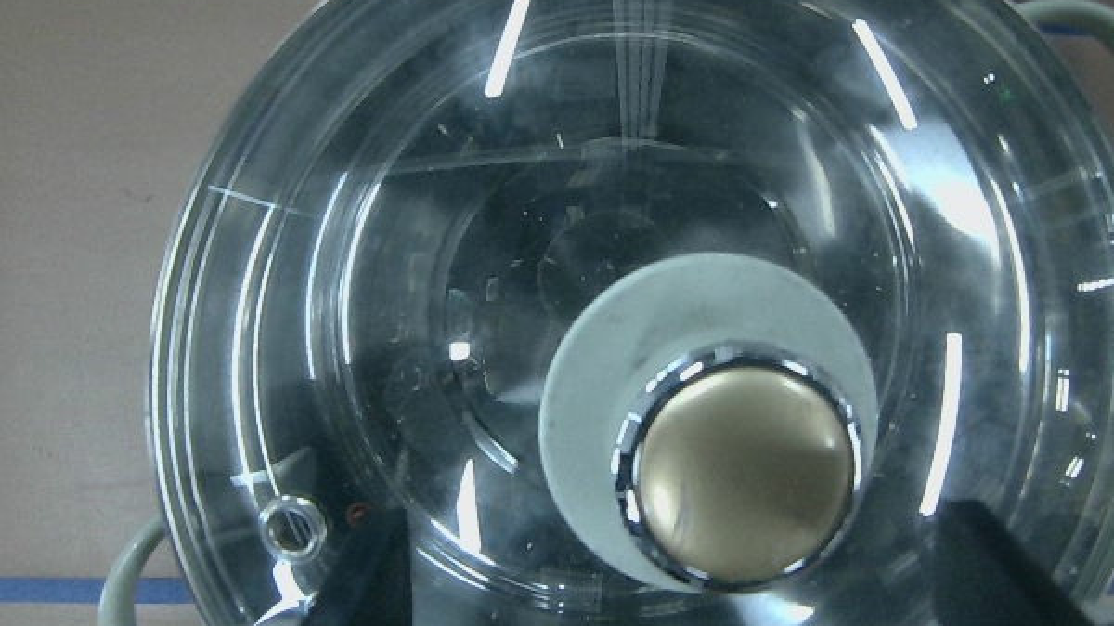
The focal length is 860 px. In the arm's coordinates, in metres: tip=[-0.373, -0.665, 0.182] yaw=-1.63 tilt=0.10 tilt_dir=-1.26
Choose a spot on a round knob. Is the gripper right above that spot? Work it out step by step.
Round knob: pixel (743, 469)
Going straight down, the gripper lands at: (665, 523)
Error right in the picture ≈ 0.011 m
Error up in the picture ≈ 0.015 m
Picture right, in the arm's axes = (cos(yaw), sin(yaw)) = (cos(-1.63), sin(-1.63)) = (-0.059, -0.998)
Picture up, in the arm's axes = (-sin(yaw), cos(yaw)) = (0.998, -0.059)
Move = error right × picture right + error up × picture up = 0.011 × (-0.059, -0.998) + 0.015 × (0.998, -0.059) = (0.014, -0.012) m
New position = tip + move = (-0.373, -0.665) + (0.014, -0.012) = (-0.359, -0.677) m
Length of the move = √(0.014² + (-0.012)²) = 0.018 m
Lined up (within 0.02 m)? 0.018 < 0.02, so yes
